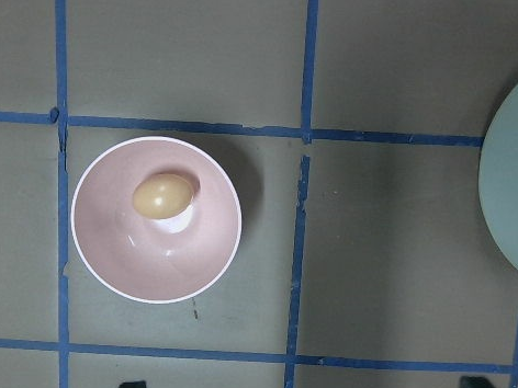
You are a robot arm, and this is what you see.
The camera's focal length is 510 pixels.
- To drag the egg at (160, 196) toward the middle of the image, which side of it do you hold, left or right?
- right
- If the hand sits mid-frame, which side of it, left or right, has more room to spare because of the bowl at (158, 271)?
- right
